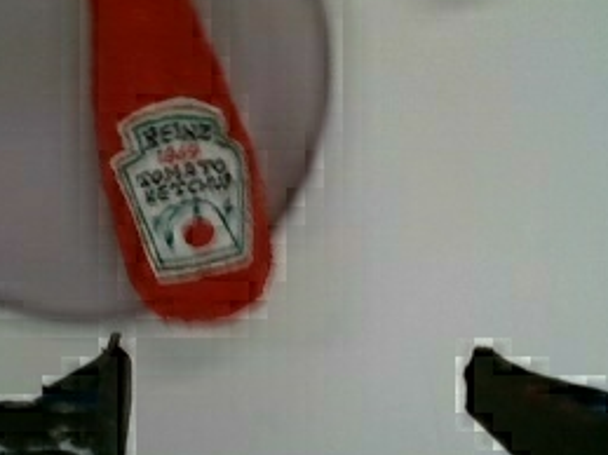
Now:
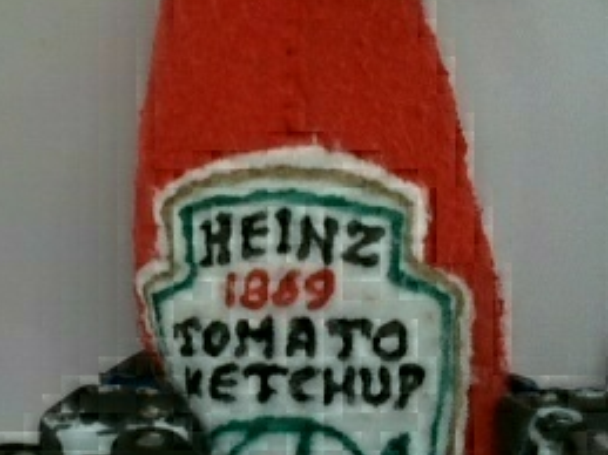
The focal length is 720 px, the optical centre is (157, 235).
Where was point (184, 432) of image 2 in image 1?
on the gripper
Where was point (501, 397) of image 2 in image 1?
on the gripper
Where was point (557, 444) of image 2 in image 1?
on the gripper
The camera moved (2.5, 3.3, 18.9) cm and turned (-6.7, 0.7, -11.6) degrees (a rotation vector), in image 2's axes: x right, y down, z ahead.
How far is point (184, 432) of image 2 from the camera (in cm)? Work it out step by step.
Match in image 1: it moves with the camera, so can't triangulate
Depth ≈ 11.3 cm
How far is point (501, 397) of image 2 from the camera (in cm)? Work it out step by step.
Match in image 1: it moves with the camera, so can't triangulate
Depth ≈ 13.3 cm
